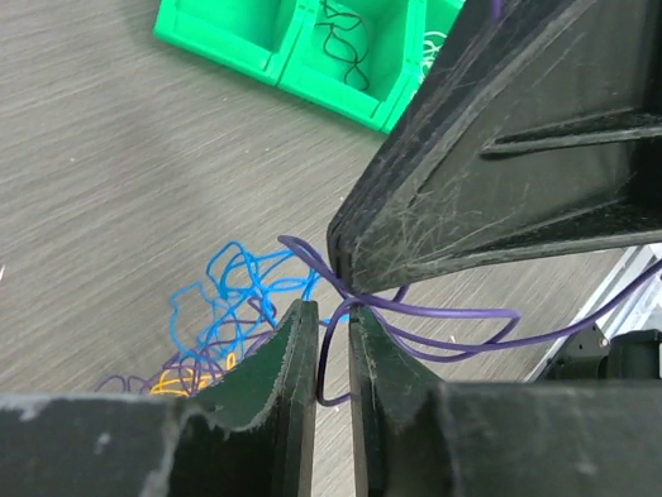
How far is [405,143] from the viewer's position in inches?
3.77

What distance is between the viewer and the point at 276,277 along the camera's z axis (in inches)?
18.28

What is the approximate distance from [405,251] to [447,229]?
0.033ft

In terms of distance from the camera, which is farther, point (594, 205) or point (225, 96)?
point (225, 96)

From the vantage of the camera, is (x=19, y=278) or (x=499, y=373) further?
(x=499, y=373)

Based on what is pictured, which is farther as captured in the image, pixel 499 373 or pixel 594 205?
pixel 499 373

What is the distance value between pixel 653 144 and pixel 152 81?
448 mm

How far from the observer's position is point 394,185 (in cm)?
9.2

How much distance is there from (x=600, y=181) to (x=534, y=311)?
1.761 feet

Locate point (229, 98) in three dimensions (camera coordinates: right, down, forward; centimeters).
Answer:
(-10.0, -15.0, 49.6)

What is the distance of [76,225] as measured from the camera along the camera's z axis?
15.78 inches

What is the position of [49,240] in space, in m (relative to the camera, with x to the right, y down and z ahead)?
(-0.218, -0.006, 0.389)

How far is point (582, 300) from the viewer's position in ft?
2.13

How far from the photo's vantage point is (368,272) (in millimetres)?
95

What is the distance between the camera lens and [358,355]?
101 millimetres

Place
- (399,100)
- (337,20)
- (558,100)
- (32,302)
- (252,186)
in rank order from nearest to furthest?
(558,100) < (32,302) < (252,186) < (399,100) < (337,20)

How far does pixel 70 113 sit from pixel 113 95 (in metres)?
0.04

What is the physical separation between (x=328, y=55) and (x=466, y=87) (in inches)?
20.16

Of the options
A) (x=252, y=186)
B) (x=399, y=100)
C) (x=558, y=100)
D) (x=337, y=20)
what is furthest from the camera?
(x=337, y=20)

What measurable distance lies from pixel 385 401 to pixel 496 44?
66 mm

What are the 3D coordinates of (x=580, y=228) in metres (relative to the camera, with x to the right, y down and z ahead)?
(0.055, -0.004, 0.108)

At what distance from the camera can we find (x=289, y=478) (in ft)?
0.21

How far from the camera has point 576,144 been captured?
0.10m
